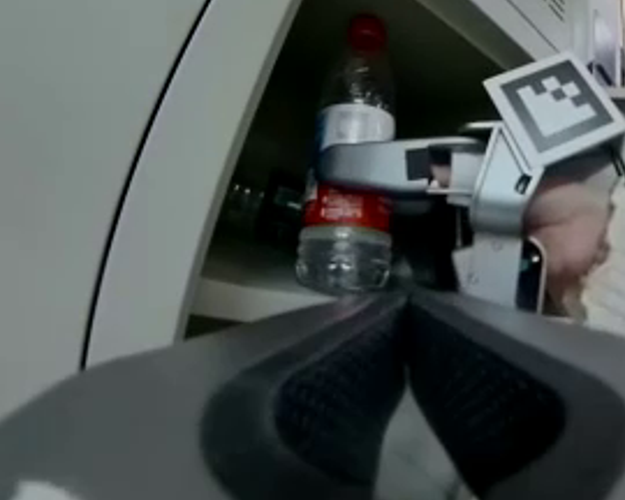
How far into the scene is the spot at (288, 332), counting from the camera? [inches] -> about 3.7 inches
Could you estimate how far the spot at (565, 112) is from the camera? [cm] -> about 14.8 centimeters
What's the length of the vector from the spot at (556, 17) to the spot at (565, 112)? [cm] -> about 16.7 centimeters
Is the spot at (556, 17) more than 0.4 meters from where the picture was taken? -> no
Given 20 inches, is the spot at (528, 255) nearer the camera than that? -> yes
